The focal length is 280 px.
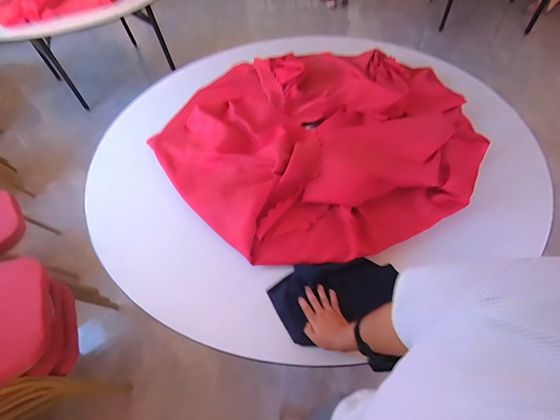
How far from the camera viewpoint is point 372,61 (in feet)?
4.30

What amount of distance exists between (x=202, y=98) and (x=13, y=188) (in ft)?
5.87

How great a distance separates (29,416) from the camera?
1186 millimetres

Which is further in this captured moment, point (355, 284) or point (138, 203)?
point (138, 203)

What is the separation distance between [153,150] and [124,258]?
0.47 metres

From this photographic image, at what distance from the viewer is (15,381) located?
2.811 feet

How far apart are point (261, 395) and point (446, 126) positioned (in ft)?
4.29

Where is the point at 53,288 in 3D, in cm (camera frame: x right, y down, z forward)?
(-84.7, 29.4, 106.3)

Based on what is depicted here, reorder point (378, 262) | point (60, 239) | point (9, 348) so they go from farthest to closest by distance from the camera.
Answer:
point (60, 239)
point (9, 348)
point (378, 262)

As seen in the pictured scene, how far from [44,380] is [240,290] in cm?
76.7

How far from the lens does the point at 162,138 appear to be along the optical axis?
3.755 ft

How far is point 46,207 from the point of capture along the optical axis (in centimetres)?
204.3

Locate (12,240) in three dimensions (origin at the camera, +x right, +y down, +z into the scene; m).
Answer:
(-1.326, 0.151, 1.408)

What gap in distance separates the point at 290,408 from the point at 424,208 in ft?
3.26

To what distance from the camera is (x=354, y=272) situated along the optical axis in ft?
2.69

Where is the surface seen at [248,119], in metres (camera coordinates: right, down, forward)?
(-0.131, -0.374, 1.175)

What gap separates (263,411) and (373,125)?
49.81 inches

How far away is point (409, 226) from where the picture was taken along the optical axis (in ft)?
2.77

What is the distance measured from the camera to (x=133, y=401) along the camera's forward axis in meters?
1.33

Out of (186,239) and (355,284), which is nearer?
(355,284)

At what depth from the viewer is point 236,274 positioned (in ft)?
2.68

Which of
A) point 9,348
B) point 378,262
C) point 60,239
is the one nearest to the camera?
point 378,262

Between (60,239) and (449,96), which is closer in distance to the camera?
(449,96)
